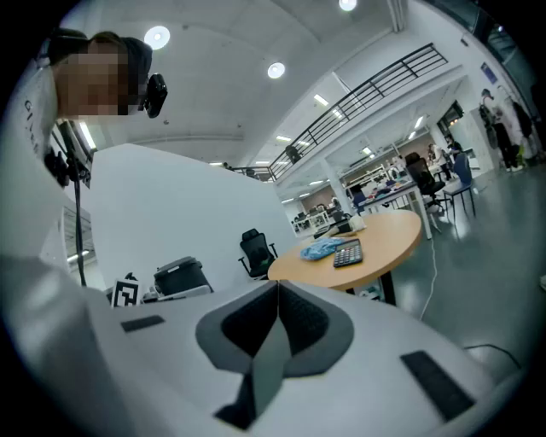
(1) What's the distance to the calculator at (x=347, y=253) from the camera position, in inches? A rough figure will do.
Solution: Roughly 20 in from the viewpoint.
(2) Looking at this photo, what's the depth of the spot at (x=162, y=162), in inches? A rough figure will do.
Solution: The depth is 78 in.
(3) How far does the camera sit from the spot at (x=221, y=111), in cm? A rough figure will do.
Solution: It's about 443 cm away.
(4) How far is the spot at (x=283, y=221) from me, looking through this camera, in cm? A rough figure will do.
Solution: That's 347 cm.
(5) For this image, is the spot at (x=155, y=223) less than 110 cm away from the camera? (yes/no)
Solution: no
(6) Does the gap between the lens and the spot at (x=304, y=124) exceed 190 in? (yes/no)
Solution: yes
